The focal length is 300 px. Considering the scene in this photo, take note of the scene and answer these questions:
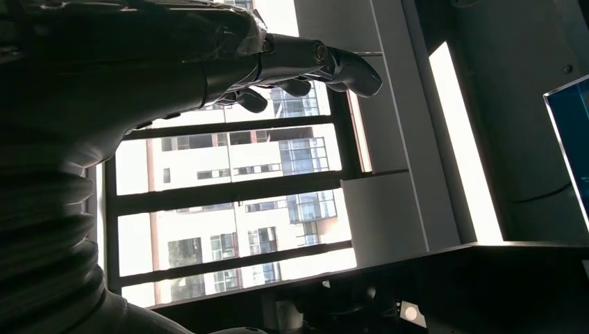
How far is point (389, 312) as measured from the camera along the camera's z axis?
15.09 inches
